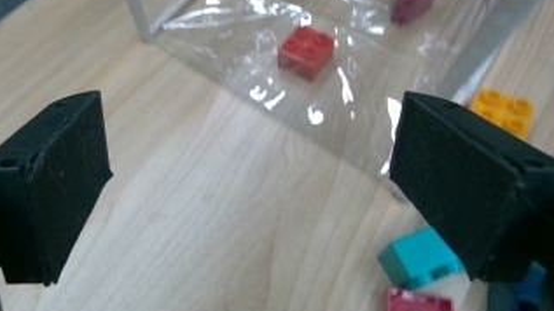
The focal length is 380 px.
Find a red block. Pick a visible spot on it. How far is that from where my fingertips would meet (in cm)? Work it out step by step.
Where the fingertips would meet: pixel (243, 111), depth ≈ 10.8 cm
Red block: pixel (304, 51), depth ≈ 28.6 cm
Ahead = object depth − fingertip depth = 28.6 − 10.8 = 17.8 cm
Right of the fingertips ≈ 5.4 cm
Down from the fingertips ≈ -5.3 cm
Total distance = √(ahead² + right² + down²) = √(17.8² + 5.4² + (-5.3)²) = 19.3 cm
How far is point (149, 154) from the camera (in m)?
0.278
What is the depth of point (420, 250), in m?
0.189
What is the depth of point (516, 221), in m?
0.070
